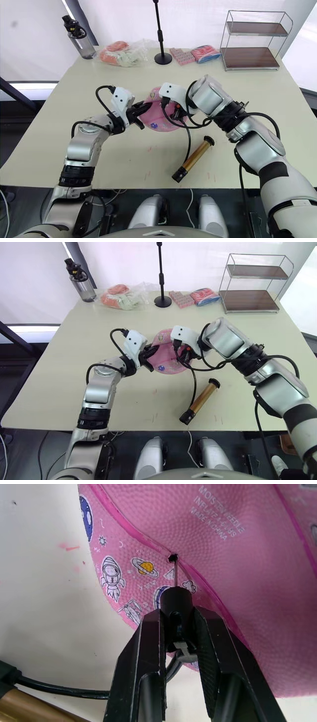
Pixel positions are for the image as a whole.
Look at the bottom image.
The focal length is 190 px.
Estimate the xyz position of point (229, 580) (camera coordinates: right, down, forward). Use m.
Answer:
(0.036, -0.011, 0.097)

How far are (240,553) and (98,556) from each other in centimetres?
7.5

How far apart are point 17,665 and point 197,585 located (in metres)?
0.205

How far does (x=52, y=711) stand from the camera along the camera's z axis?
0.168m

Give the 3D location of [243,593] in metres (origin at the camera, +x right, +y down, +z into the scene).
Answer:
(0.042, -0.005, 0.096)

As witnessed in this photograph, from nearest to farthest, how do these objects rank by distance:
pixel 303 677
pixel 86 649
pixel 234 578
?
pixel 303 677 < pixel 234 578 < pixel 86 649

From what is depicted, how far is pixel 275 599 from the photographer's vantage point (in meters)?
0.084

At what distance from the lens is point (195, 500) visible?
0.078 m

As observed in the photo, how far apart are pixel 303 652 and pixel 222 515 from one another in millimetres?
63

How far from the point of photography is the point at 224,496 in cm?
7.4

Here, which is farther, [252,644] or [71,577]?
[71,577]

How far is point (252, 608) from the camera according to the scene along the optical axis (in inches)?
3.65

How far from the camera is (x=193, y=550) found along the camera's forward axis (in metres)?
0.096

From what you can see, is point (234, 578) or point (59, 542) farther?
point (59, 542)

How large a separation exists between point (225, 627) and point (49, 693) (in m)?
0.203

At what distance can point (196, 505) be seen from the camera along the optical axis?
0.080 m

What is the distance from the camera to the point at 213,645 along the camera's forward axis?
0.066m
